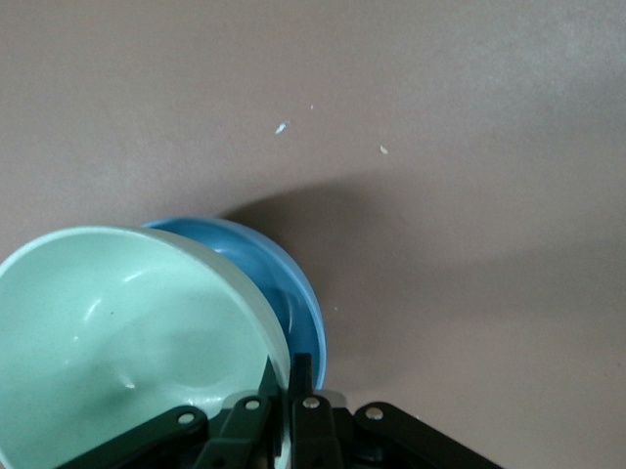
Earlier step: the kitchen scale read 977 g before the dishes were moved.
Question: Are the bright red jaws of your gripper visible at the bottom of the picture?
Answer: Your question mentions red jaws, but the gripper jaws at the bottom are black.

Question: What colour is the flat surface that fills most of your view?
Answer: Greyish brown

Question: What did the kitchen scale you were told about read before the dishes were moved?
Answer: 977 g

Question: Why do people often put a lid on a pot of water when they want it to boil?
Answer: The lid traps heat and steam, so the water boils sooner.

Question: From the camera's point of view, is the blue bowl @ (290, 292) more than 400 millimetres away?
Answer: no

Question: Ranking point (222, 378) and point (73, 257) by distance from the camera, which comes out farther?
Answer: point (222, 378)

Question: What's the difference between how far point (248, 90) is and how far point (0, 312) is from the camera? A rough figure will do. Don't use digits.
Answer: sixty-one millimetres

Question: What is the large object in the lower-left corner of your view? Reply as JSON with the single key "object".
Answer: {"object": "bowl"}

